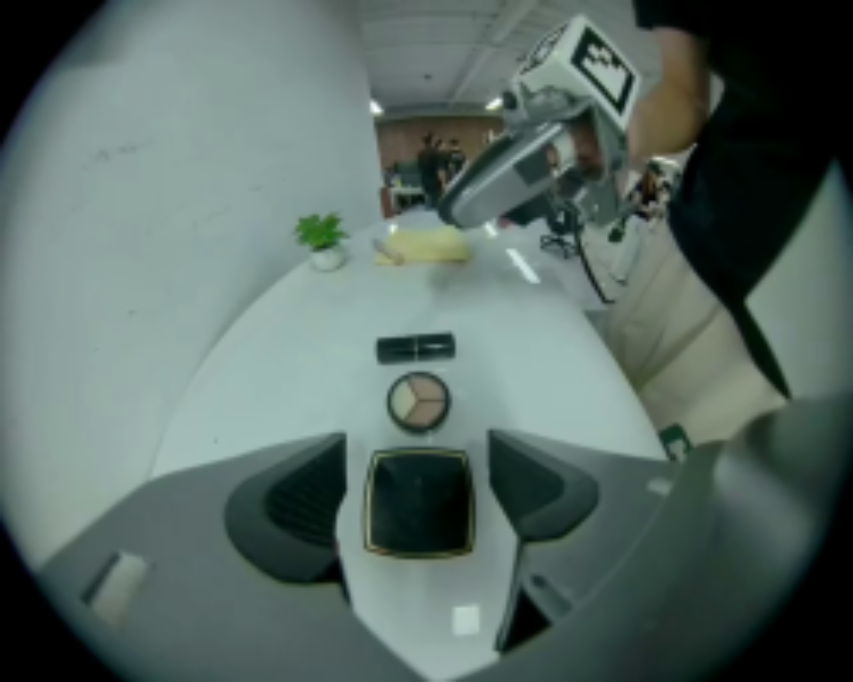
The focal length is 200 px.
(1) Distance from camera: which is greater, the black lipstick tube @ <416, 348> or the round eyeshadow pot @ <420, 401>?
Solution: The black lipstick tube
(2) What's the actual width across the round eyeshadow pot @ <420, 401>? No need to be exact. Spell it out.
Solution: Five centimetres
